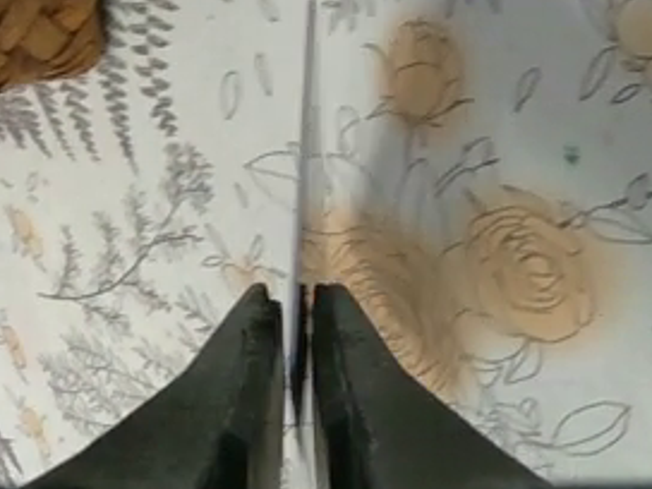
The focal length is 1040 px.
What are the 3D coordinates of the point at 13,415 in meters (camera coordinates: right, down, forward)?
(-0.118, 0.064, 0.393)

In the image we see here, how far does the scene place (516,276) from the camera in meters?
0.188

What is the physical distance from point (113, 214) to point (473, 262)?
0.399 ft

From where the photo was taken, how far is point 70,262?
0.310 m

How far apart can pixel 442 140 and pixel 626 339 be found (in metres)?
0.047

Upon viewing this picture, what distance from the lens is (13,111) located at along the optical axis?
29.9cm

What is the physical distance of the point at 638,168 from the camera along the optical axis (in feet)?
0.525

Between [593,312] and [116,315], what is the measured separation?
164mm

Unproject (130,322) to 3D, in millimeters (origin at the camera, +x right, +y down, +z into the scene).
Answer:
(-56, 22, 298)

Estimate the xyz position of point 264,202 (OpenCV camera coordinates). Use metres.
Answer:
(-0.014, -0.010, 0.232)

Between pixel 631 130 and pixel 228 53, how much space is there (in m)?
0.093

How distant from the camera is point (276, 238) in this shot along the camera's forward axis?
0.233 meters

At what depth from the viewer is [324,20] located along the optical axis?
0.637 feet

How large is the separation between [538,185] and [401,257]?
0.129ft

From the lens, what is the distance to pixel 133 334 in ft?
0.979

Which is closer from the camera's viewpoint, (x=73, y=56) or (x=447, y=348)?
(x=447, y=348)

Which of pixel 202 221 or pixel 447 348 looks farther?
pixel 202 221

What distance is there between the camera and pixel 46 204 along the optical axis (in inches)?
12.08

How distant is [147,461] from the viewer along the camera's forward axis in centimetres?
8.5

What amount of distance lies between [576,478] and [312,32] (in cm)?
13.4
